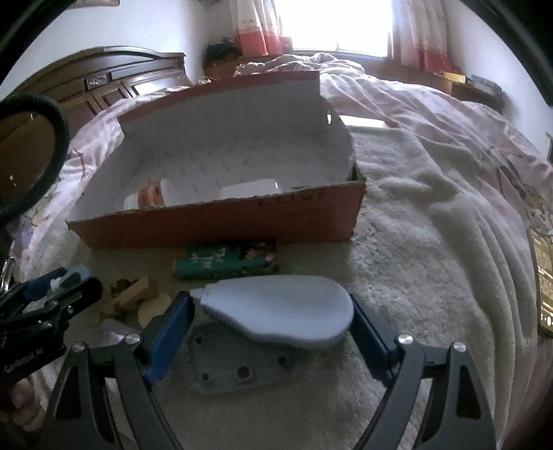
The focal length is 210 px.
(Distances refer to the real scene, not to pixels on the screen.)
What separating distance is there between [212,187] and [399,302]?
19.1 centimetres

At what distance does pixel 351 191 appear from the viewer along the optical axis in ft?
0.386

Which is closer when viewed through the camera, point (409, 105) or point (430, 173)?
point (430, 173)

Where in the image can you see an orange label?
(153,193)

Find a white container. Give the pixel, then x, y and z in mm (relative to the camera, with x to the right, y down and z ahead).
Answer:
(251, 187), at (-20, -30, 167)

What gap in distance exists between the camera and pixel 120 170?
231 millimetres

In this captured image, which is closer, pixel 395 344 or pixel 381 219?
pixel 395 344

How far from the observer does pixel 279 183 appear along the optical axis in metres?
0.194

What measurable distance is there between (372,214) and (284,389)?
0.144m

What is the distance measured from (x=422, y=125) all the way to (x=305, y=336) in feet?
1.252

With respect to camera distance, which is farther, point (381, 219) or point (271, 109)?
point (271, 109)

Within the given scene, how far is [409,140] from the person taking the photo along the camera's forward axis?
0.232 meters

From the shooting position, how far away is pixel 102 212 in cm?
19.9

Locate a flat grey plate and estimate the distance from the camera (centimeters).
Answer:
(238, 364), 9.9 centimeters

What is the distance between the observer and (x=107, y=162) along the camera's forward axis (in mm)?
204

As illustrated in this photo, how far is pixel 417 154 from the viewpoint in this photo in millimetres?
207

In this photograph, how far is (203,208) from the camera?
12.3 centimetres

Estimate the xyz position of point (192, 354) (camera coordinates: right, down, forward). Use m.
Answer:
(-0.050, 0.077, 0.103)

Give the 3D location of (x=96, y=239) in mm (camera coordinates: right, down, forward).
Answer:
(-180, 12, 157)

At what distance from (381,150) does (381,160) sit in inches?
0.98
